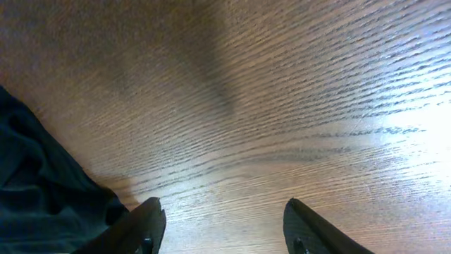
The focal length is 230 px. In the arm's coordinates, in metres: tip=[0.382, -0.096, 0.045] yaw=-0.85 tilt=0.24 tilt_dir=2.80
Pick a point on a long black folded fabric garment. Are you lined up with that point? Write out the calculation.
Long black folded fabric garment: at (42, 191)
Going straight down, the gripper lands at: (242, 138)
Offset right in the picture ≈ -0.158 m
Offset up in the picture ≈ -0.062 m
Picture right, in the arm's axes = (cos(yaw), sin(yaw)) = (cos(-0.85), sin(-0.85)) = (0.660, -0.751)
Picture up, in the arm's axes = (-sin(yaw), cos(yaw)) = (0.751, 0.660)
Move = offset right × picture right + offset up × picture up = -0.158 × (0.660, -0.751) + (-0.062) × (0.751, 0.660) = (-0.151, 0.078) m
Target = tip + move = (0.382, -0.096) + (-0.151, 0.078) = (0.231, -0.018) m
Length of the move = √((-0.151)² + 0.078²) = 0.170 m
Lined up (within 0.02 m)? 0.170 ≥ 0.02, so no
